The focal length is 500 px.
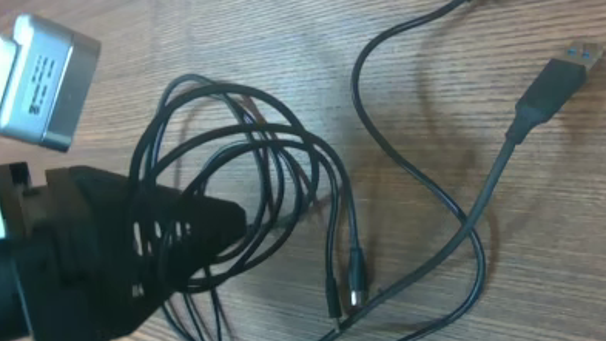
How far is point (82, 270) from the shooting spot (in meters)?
0.184

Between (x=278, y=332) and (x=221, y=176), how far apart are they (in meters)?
0.101

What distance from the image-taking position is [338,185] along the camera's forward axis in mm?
260

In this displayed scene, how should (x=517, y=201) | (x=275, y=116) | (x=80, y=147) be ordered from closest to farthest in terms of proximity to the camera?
(x=517, y=201) → (x=275, y=116) → (x=80, y=147)

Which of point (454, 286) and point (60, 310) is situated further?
point (454, 286)

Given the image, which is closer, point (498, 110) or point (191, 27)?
point (498, 110)

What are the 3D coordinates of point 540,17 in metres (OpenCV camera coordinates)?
(0.097, -0.062, 0.202)

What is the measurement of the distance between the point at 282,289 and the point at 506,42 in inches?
6.71

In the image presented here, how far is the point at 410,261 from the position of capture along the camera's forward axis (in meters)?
0.233

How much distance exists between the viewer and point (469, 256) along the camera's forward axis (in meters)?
0.215

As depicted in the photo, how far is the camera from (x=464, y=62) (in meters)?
0.221

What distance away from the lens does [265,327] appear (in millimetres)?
287

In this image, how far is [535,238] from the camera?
198 mm

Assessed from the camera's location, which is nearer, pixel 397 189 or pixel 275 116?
pixel 397 189

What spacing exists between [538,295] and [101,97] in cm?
34.0

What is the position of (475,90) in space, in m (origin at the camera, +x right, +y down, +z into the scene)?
(0.076, -0.035, 0.217)

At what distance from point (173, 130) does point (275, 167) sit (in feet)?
0.309

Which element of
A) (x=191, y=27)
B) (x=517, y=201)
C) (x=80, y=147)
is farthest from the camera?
(x=80, y=147)

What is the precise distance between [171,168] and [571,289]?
25.2 cm

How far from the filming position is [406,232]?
0.234 metres

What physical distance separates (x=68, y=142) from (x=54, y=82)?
2.2cm

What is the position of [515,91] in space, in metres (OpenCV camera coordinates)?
(0.089, -0.033, 0.207)

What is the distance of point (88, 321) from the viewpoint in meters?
0.189
